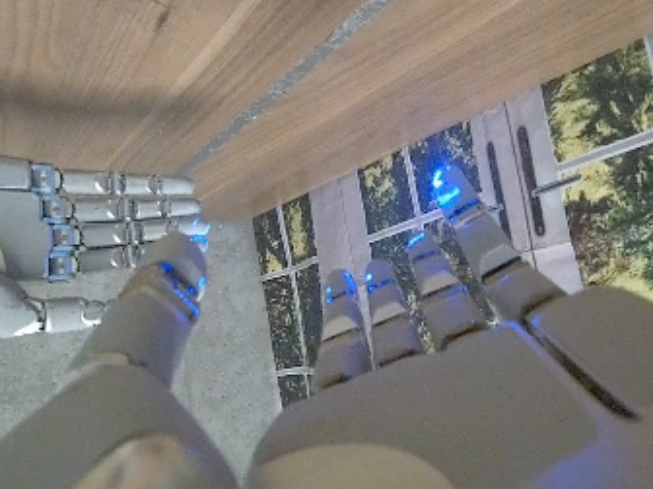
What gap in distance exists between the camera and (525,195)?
493 mm

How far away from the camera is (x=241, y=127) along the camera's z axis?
0.516 meters

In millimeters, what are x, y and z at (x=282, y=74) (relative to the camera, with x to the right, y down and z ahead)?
(-37, -143, 410)

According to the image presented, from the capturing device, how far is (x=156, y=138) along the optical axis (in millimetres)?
526

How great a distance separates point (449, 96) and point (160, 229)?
1.084 ft

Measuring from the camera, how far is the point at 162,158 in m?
0.590

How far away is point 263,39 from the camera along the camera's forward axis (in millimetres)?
357

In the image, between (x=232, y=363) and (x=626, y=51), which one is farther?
(x=232, y=363)

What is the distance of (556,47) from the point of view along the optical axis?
401 millimetres

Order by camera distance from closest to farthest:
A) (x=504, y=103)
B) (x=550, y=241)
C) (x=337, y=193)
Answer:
(x=550, y=241) → (x=504, y=103) → (x=337, y=193)

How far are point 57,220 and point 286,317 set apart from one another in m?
0.615

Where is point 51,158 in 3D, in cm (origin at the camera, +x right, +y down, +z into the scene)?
(-31.4, -9.2, 55.7)

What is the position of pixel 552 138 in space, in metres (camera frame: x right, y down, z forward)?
(0.260, -0.111, 0.467)

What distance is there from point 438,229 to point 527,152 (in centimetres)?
15.9

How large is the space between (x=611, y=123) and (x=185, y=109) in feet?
1.429

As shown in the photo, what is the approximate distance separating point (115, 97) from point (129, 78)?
0.133 feet

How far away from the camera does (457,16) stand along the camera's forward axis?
1.122 ft

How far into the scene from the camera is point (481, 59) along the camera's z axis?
1.342 ft

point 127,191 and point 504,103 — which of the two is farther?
point 504,103

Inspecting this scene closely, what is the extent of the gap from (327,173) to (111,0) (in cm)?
45.3

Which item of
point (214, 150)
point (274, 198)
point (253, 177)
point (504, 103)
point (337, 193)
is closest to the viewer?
point (504, 103)

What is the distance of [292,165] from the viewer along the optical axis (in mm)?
673
